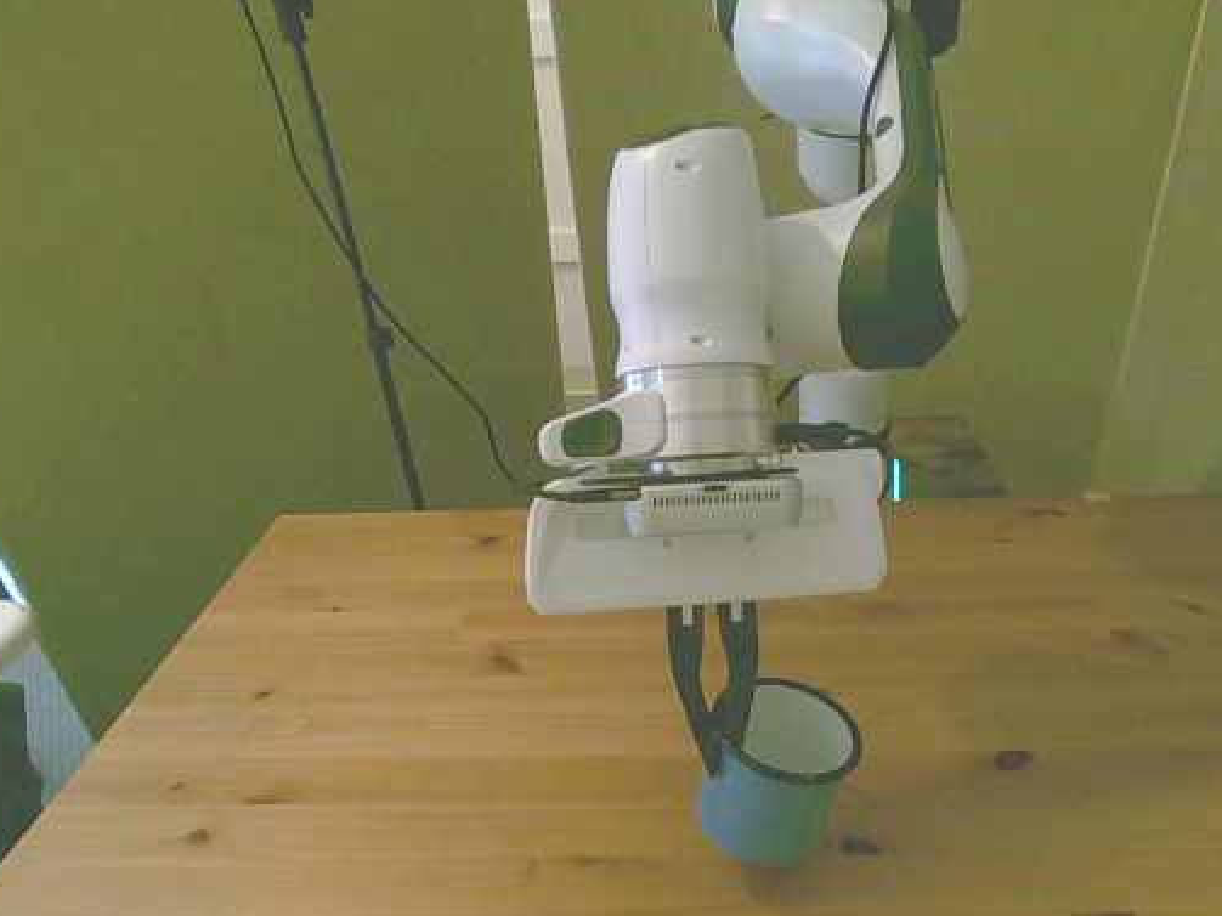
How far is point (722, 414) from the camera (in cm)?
49.0
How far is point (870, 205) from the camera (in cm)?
53.5
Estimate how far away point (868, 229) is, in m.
0.52
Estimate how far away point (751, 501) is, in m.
0.52
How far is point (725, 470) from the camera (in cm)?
50.7
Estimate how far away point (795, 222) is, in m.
0.55
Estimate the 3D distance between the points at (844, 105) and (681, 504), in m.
0.31
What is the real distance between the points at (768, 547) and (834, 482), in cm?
5.1
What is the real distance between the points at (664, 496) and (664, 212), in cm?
14.3
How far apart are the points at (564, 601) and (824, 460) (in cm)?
16.1
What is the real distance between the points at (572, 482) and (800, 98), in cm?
34.2
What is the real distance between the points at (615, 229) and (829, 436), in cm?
15.9
